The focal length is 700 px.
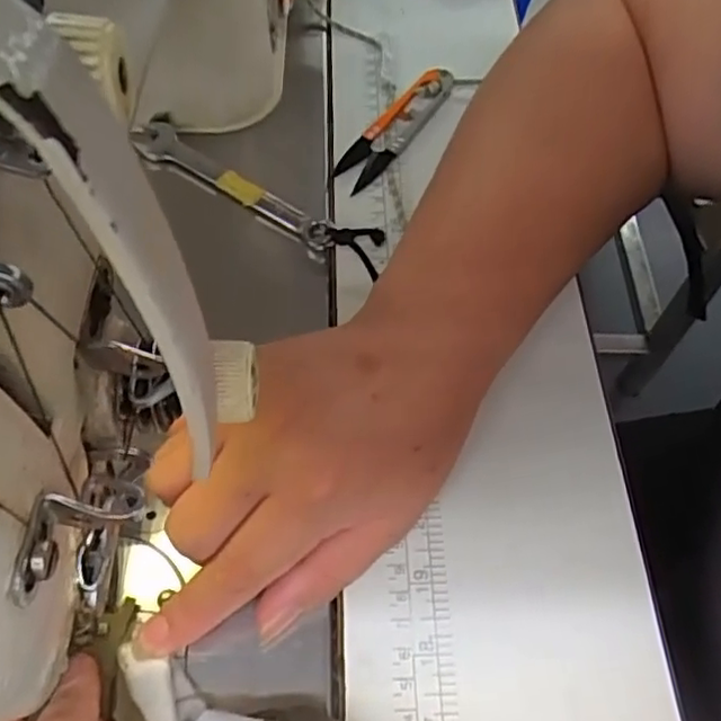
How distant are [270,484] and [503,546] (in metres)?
0.11

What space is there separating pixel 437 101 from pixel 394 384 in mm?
215

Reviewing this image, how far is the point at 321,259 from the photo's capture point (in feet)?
1.15

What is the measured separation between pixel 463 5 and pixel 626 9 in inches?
6.75

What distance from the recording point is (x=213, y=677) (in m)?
0.25

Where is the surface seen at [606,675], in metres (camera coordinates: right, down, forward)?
(0.088, 0.112, 0.250)

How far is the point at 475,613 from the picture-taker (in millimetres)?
263

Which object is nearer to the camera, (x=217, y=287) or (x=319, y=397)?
(x=319, y=397)

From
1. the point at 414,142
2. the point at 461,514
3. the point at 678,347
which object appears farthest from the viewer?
the point at 678,347

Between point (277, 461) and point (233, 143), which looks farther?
point (233, 143)

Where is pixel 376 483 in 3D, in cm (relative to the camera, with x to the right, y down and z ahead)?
(0.5, 4.1, 23.5)

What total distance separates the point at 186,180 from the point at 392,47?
0.17 metres

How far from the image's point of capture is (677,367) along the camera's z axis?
3.320 feet

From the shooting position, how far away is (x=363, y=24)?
42.9 centimetres

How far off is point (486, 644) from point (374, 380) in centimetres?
10.6

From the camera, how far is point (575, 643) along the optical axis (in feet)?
0.84

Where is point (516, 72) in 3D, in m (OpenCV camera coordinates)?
(0.072, -0.133, 0.325)

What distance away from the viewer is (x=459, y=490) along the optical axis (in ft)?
0.95

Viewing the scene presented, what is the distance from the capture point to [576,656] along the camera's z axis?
0.834ft

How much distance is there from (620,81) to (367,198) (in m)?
0.13

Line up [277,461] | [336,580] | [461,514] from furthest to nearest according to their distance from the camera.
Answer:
[461,514] → [336,580] → [277,461]

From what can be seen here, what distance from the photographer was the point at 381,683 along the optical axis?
250mm

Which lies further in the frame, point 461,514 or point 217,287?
point 217,287
